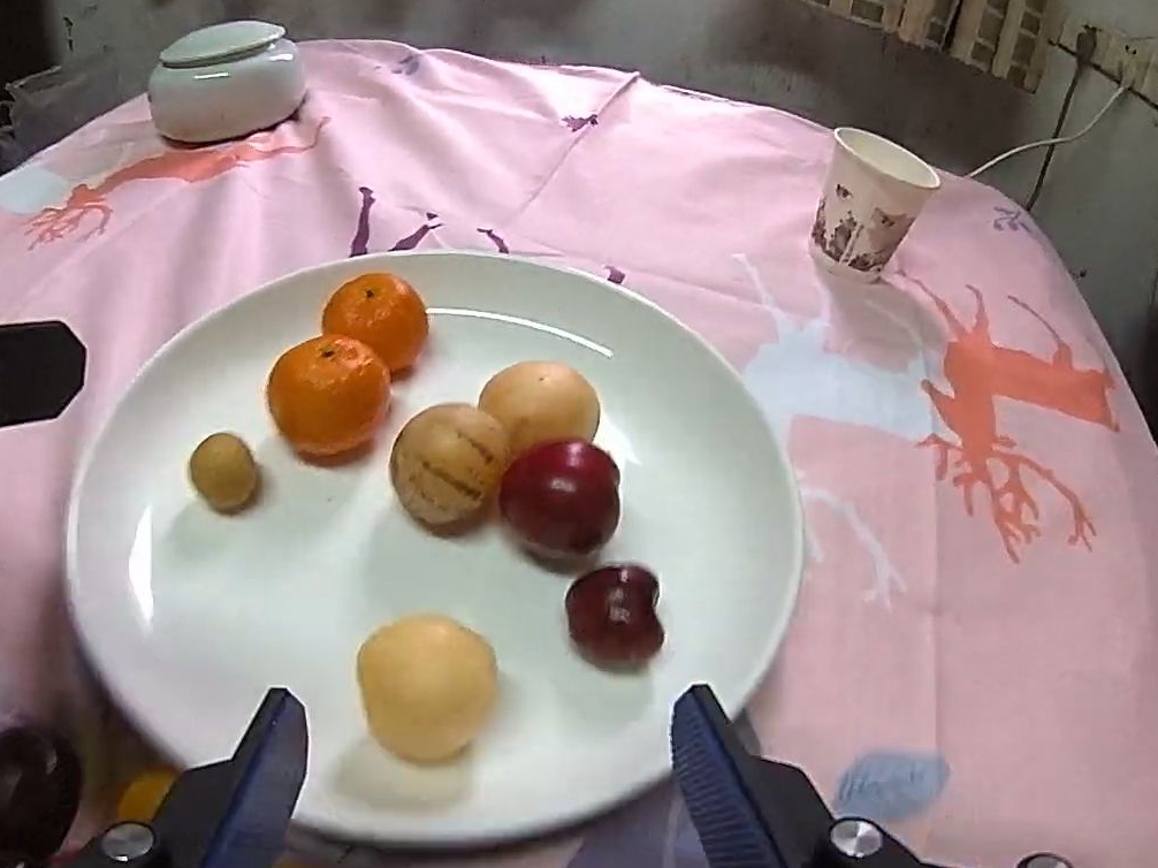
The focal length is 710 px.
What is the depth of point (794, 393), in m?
0.310
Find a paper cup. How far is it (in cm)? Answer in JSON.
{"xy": [877, 187], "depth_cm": 33.0}
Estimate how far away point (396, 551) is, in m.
0.244
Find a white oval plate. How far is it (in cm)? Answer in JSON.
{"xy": [199, 607], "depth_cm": 22.4}
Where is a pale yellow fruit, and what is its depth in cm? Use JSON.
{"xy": [423, 670], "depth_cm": 17.8}
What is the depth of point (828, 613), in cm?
23.7
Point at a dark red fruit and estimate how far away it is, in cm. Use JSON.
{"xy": [557, 499], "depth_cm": 21.8}
